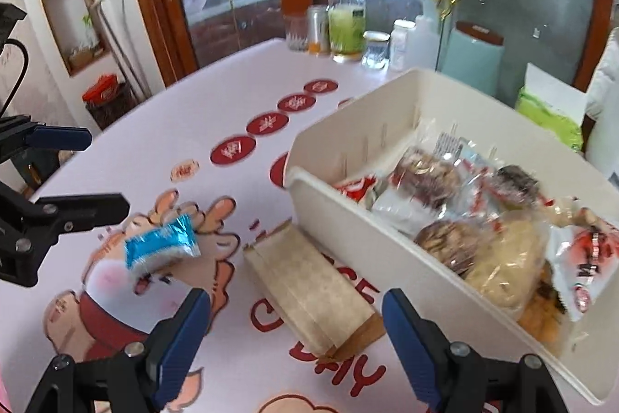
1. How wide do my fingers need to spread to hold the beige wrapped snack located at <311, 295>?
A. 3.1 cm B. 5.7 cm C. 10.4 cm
B. 5.7 cm
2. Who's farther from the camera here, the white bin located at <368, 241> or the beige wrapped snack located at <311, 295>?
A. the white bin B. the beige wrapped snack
B. the beige wrapped snack
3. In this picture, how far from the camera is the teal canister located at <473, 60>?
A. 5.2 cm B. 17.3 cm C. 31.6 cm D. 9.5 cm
C. 31.6 cm
